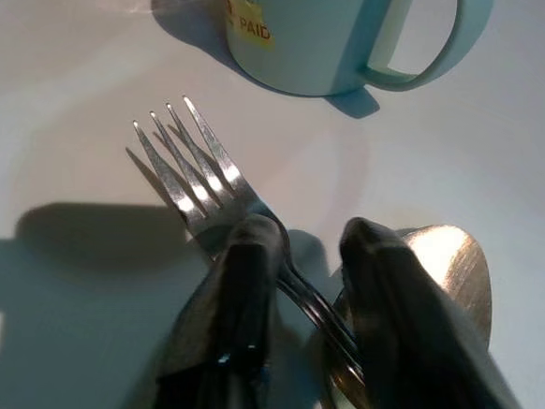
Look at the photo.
[request] Can you estimate how far the spot at pixel (450, 222) is from the fork at pixel (221, 218)? (in inches) Digits only.
[reply] 3.4
[request] What depth does the camera see the fork at pixel (221, 218) at? (in inches) Digits only.
[reply] 5.6
[request] What's the straight distance from the spoon at pixel (453, 272) over to the spot at pixel (121, 174)? (in inches) Digits only.
[reply] 5.0
[request] what depth is the spot at pixel (436, 124) at
(in inches) Digits only.
[reply] 6.7
[request] Estimate how far the spot at pixel (436, 124) lies from the spot at pixel (224, 232) in the physical scene. (in inches) Digits only.
[reply] 4.2
[request] depth of the spot at pixel (121, 174) relative to the spot at pixel (93, 284), how much more
(in inches) Digits only.
[reply] 0.9
[request] Along the viewing direction, how far away is the spoon at pixel (453, 272)? (in inches) Digits only.
[reply] 4.8
[request] Checking: how far is the spot at pixel (450, 222) from my camera right now? (in inches) Digits only.
[reply] 5.6
